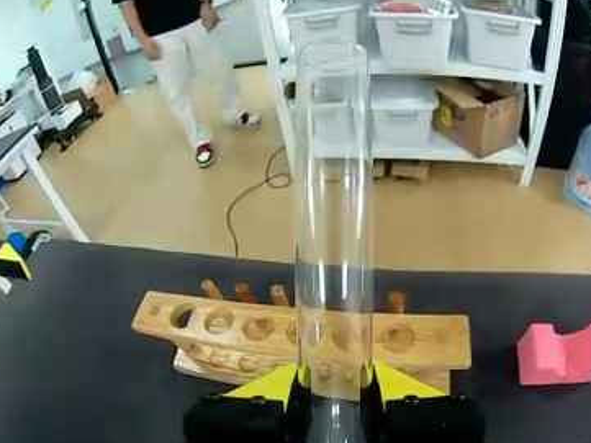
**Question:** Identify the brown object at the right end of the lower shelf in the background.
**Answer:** A cardboard box

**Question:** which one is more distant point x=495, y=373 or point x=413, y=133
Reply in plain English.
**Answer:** Point x=413, y=133 lies farther out.

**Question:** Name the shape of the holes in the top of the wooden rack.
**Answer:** Round

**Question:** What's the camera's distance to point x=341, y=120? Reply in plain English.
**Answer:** It's about 105 millimeters away.

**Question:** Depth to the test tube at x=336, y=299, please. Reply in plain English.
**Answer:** 97 millimeters or so.

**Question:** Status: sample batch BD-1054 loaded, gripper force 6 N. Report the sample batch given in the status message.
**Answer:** The sample batch is BD-1054.

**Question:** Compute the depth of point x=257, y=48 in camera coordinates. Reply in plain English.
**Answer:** Estimated at 3193 millimeters.

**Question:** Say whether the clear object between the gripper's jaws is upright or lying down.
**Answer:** Upright

